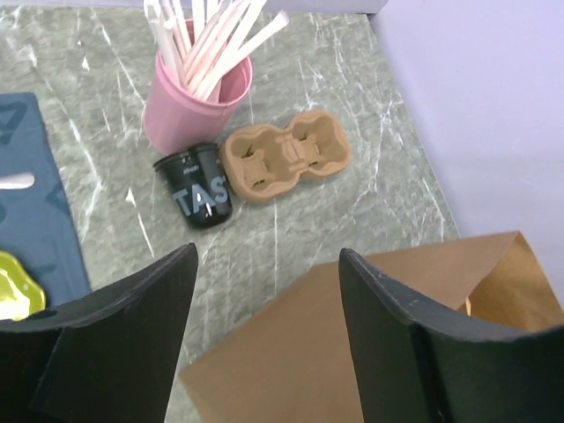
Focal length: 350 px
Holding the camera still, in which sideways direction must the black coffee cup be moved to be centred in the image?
Right.
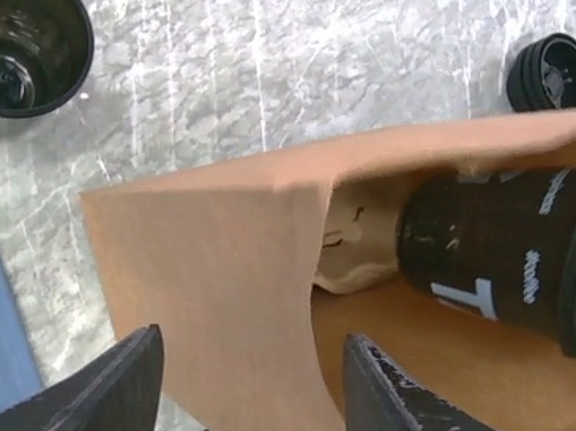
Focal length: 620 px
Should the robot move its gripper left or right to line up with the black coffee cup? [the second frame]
Right.
